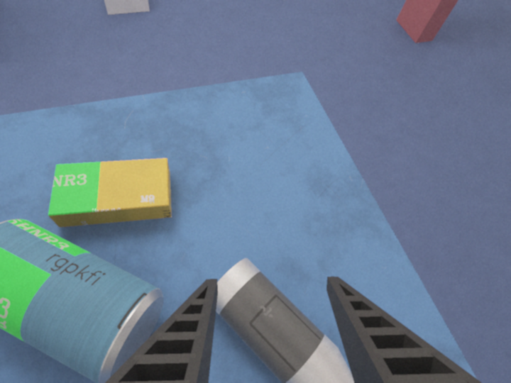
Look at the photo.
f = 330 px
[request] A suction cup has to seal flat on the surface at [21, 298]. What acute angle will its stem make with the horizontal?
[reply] around 69 deg
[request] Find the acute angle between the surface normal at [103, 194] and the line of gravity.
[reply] around 0 deg
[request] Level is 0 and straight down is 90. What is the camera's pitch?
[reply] around 59 deg
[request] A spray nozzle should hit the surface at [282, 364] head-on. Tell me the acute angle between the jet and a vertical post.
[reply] around 48 deg
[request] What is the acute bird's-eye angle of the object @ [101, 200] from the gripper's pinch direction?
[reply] around 8 deg
